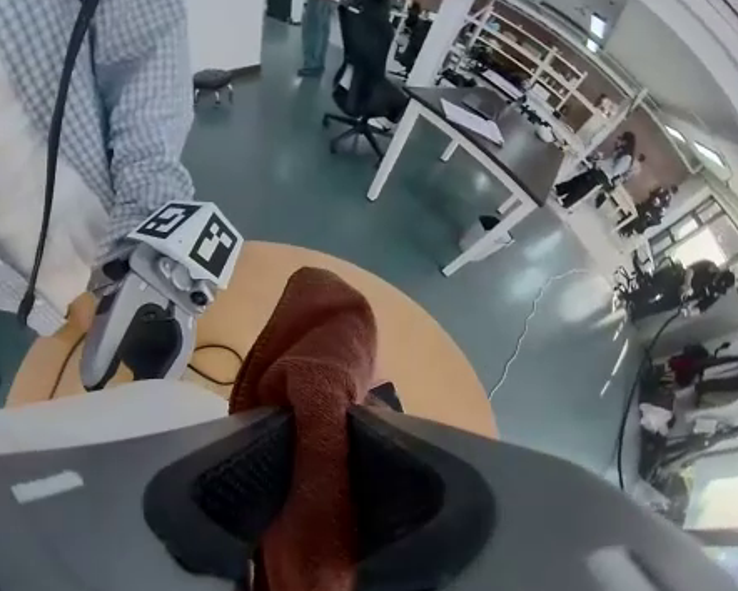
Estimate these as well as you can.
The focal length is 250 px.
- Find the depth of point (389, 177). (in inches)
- Roughly 73.5 inches.
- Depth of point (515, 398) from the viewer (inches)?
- Its depth is about 60.2 inches.
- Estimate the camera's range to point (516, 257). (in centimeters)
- 205.1 centimeters, roughly.
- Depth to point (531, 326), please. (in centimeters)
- Somewhere near 181.0 centimeters.
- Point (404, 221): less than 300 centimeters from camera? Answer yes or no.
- yes
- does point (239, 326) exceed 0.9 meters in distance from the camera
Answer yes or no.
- no
